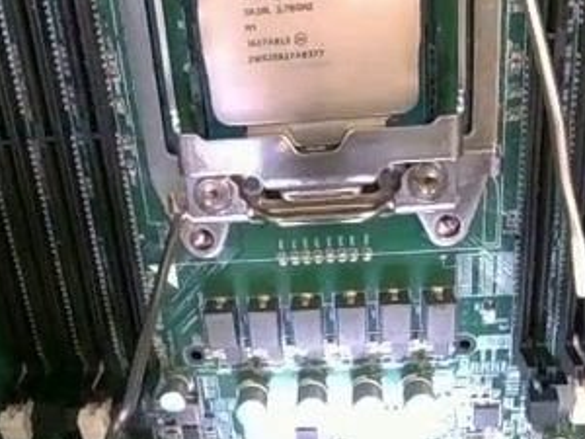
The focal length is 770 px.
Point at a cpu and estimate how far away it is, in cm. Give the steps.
Location: (307, 18)
Edges: (198, 21), (420, 6)
Span in pixels = sqrt((420 - 198)**2 + (21 - 6)**2) = 223 px
True span ~ 4.3 cm
Distance from the camera = focal length * true span / span in pixels = 770 * 4.3 / 223 = 14.8 cm
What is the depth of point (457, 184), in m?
0.166
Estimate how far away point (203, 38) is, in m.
0.152
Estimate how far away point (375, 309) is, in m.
0.183
